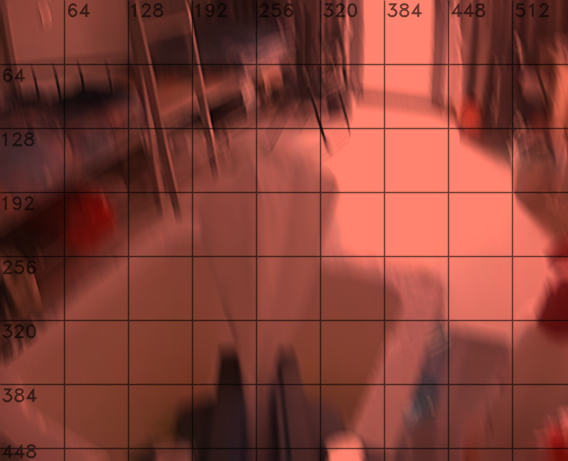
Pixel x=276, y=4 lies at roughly 3.43 metres from the camera.
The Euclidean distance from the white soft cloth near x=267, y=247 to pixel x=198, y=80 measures 2.04 metres.
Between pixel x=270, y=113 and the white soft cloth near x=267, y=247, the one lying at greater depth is pixel x=270, y=113.
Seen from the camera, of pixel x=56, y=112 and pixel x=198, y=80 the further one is pixel x=198, y=80.
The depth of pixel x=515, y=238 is 1.96 metres.
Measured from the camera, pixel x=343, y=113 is 3.25 metres away.
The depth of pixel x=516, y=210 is 2.18 metres.
